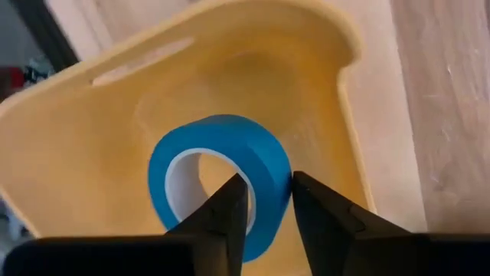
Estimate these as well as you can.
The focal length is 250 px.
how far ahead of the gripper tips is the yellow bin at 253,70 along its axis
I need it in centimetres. 6.4 centimetres.
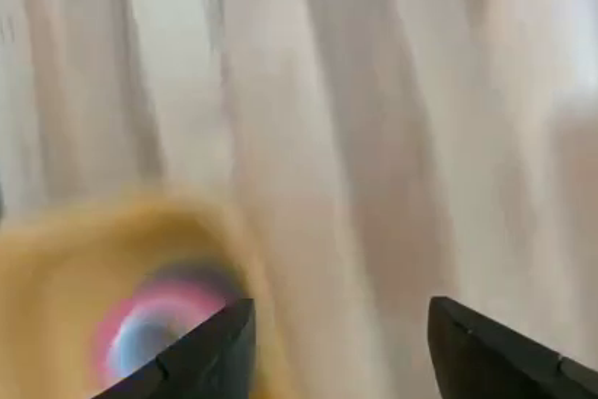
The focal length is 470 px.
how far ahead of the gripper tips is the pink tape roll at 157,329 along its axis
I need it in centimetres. 6.9 centimetres.
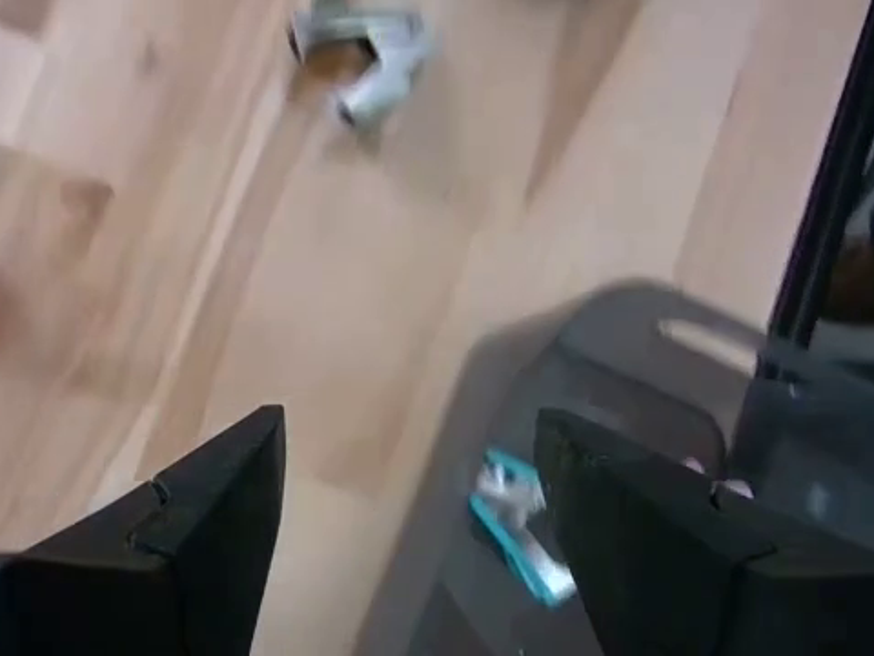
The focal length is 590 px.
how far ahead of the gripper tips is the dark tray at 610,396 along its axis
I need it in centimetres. 13.7 centimetres.
